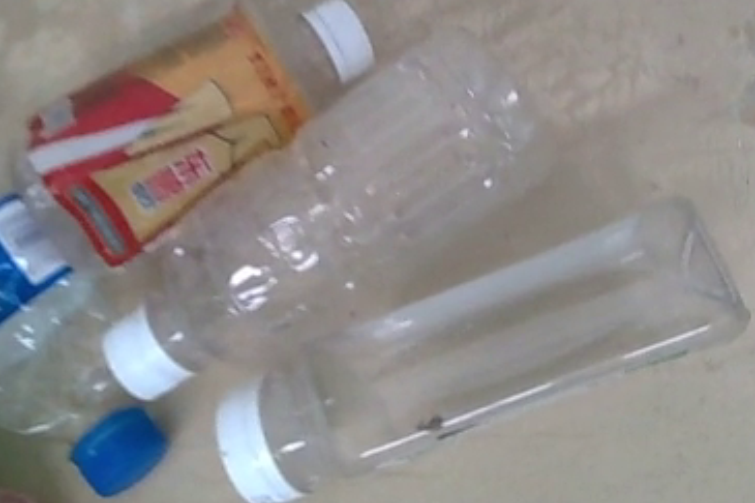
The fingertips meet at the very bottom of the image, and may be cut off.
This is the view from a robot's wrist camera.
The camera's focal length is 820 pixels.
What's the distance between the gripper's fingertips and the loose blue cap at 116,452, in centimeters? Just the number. 21.8
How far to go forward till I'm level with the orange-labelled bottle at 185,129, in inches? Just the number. 7.3
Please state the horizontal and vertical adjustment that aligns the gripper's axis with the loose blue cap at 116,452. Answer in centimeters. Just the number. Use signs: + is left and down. 8.7, 13.7
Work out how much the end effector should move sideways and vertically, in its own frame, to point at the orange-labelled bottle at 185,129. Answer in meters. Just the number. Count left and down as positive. 0.060, 0.031
